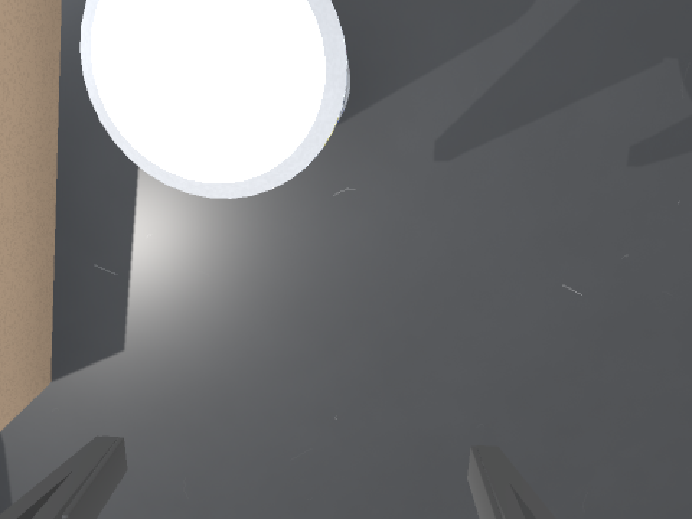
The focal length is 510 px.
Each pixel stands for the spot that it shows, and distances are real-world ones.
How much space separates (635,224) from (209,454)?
257mm

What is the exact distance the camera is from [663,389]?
0.272 m

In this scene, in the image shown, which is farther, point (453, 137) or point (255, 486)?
point (255, 486)

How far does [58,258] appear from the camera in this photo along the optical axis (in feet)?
0.830

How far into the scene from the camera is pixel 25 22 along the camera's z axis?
196mm

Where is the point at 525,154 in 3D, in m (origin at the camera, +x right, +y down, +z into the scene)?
(0.083, -0.049, 0.234)

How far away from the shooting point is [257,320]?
262 mm

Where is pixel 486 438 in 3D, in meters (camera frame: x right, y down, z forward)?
(0.079, 0.101, 0.283)

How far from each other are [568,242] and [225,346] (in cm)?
18.2

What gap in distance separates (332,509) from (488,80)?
0.251 m

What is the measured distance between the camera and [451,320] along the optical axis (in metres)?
0.261

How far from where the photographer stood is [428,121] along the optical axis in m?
0.230

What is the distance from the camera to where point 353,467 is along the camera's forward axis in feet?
0.953

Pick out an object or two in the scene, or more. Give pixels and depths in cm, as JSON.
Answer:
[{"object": "can", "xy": [216, 87], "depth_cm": 9.9}]

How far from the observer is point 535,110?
0.227 meters

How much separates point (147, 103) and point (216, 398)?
209mm

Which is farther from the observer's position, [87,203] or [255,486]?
[255,486]
